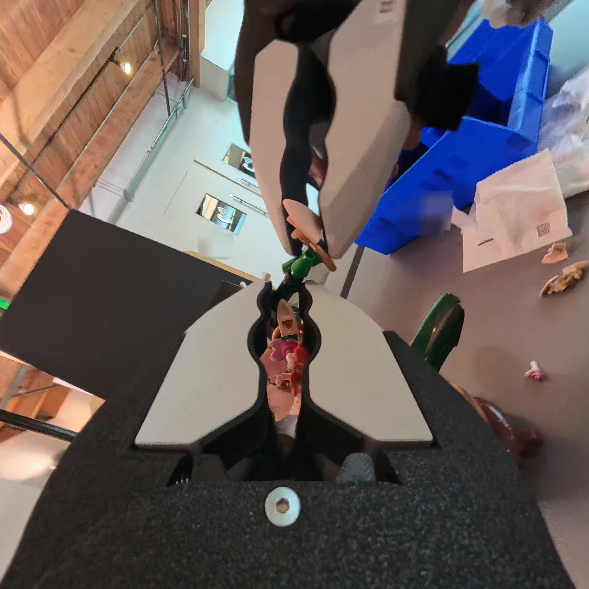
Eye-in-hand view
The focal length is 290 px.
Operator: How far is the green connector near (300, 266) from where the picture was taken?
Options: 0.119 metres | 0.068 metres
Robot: 0.119 metres
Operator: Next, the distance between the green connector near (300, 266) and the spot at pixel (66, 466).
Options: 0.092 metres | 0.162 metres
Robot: 0.092 metres
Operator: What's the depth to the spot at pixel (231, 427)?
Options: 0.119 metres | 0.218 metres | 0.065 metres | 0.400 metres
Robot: 0.065 metres
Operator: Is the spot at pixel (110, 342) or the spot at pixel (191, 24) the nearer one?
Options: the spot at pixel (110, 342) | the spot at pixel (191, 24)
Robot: the spot at pixel (110, 342)
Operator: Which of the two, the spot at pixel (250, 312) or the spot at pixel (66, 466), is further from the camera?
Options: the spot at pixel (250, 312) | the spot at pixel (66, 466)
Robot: the spot at pixel (250, 312)
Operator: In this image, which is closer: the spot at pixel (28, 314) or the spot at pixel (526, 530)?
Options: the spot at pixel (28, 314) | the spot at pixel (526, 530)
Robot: the spot at pixel (526, 530)
